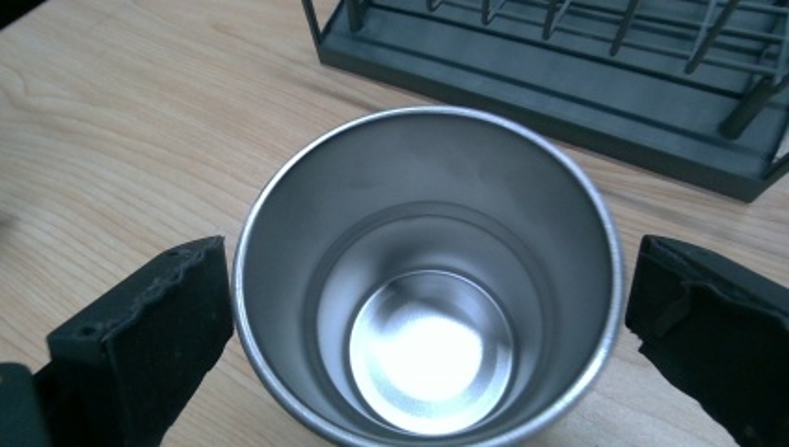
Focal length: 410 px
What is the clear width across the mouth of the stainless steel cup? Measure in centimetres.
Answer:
7
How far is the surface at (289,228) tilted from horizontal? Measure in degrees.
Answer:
79
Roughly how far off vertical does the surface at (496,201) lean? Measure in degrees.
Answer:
17
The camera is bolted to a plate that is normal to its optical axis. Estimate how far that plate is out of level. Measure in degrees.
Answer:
31
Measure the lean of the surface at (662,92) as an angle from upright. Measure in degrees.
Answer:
72
